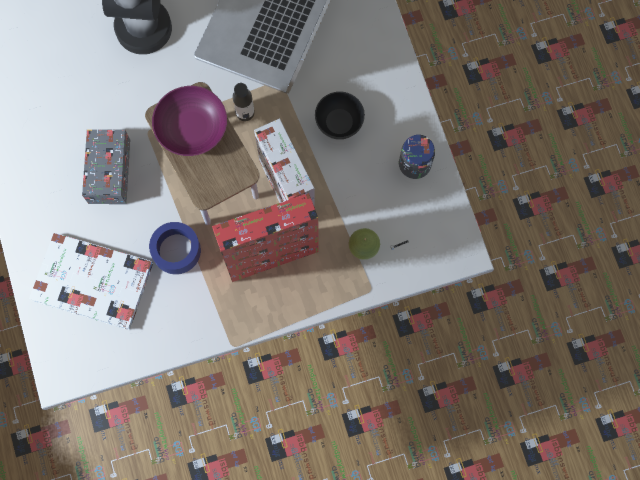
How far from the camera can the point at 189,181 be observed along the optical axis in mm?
2217

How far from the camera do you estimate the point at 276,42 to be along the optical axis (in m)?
2.48

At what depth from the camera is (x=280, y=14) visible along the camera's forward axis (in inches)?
98.22

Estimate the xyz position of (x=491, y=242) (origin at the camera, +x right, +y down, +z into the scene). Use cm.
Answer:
(53.7, 0.8, 330.1)

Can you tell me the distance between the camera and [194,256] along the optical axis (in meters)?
2.31

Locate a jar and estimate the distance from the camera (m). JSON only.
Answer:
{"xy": [416, 156], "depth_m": 2.310}

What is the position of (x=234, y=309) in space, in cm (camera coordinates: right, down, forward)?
(-18.8, 15.3, 232.5)

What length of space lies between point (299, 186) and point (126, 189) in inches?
17.49

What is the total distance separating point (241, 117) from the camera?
2.42 metres

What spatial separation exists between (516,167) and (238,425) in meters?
1.19

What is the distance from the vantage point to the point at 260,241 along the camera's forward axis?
6.904ft

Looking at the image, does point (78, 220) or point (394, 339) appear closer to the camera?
point (78, 220)

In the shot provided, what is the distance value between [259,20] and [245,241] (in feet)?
2.19

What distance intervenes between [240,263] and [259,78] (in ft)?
1.61

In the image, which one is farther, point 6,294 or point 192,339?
point 6,294

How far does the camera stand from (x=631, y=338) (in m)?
3.22

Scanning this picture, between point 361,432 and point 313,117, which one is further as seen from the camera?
point 361,432

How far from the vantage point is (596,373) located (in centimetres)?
319.6
